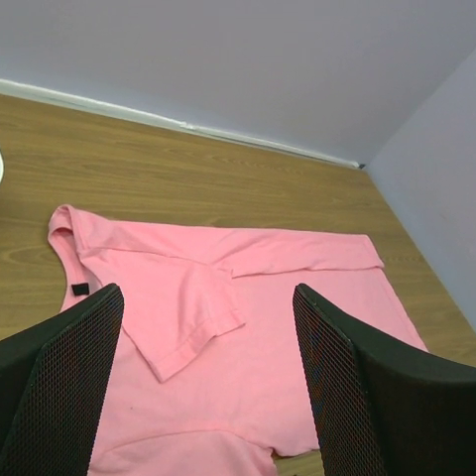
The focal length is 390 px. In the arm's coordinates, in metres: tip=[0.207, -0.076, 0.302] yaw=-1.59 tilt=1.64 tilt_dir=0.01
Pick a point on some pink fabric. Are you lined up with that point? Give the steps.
Pink fabric: at (206, 394)
Spot straight below the gripper: (72, 466)
Gap right in the image ~ 0.130 m
Gap up in the image ~ 0.090 m
Image right, in the arm's axes = (cos(yaw), sin(yaw)) = (cos(-1.59), sin(-1.59)) = (-0.019, -1.000)
Image up, in the arm's axes = (-sin(yaw), cos(yaw)) = (1.000, -0.019)
Move = gap right * image right + gap up * image up = 0.130 * (-0.019, -1.000) + 0.090 * (1.000, -0.019) = (0.088, -0.132) m
Goal = tip + move = (0.207, -0.076) + (0.088, -0.132) = (0.295, -0.208) m
Length of the move = sqrt(0.088**2 + (-0.132)**2) = 0.159 m
Lined up (within 0.02 m)? 0.159 >= 0.02, so no
